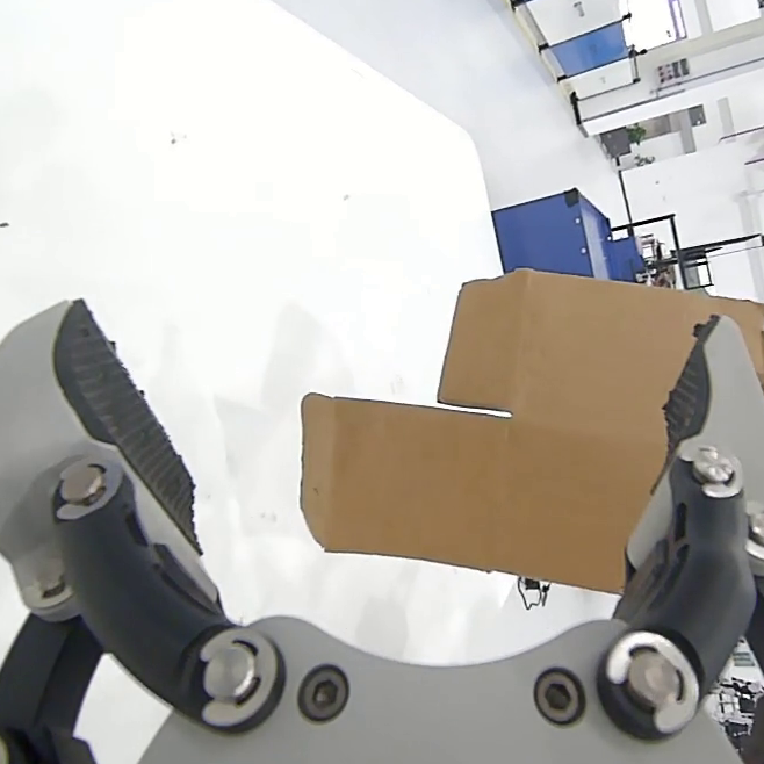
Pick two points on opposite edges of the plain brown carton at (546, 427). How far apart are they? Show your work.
True span ~ 14.2 cm
Edge pixels: (524, 575), (569, 276)
Apparent span = sqrt((569 - 524)**2 + (575 - 276)**2) = 302 px
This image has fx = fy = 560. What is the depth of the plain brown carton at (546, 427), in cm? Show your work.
Distance from the camera = focal length * true span / apparent span = 560 * 14.2 / 302 = 26.3 cm
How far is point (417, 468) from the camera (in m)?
0.262
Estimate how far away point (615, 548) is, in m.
0.246
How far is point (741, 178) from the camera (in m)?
6.931
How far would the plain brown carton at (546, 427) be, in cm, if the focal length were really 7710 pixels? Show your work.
Distance from the camera = focal length * true span / apparent span = 7710 * 14.2 / 302 = 362.5 cm
